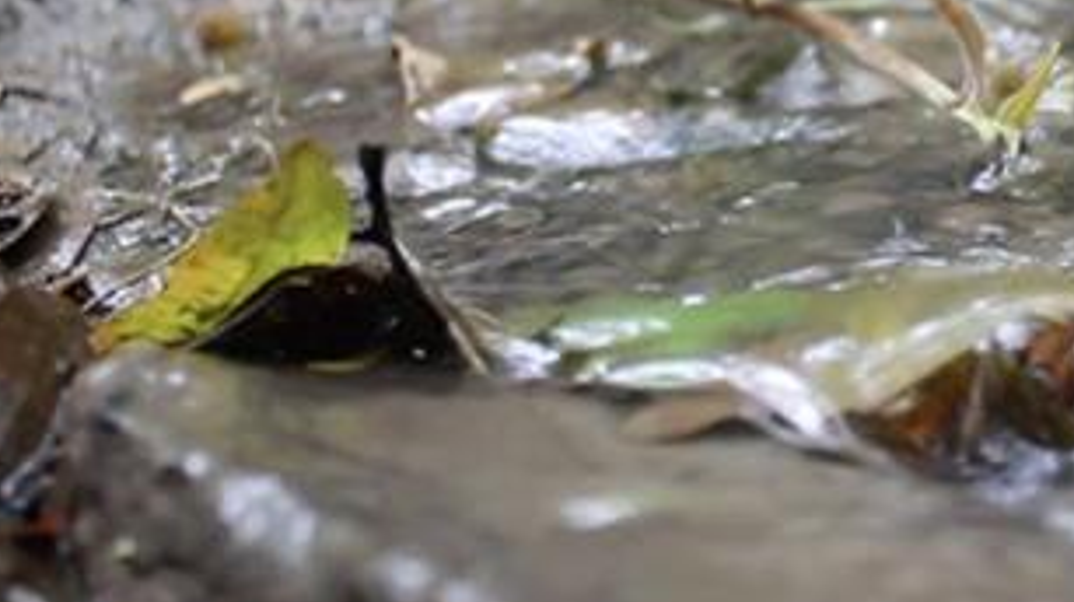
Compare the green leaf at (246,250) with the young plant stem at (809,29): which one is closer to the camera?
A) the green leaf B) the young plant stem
A
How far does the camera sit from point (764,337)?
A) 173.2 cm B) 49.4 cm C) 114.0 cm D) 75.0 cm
B
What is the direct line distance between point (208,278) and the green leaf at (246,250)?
0.9 cm
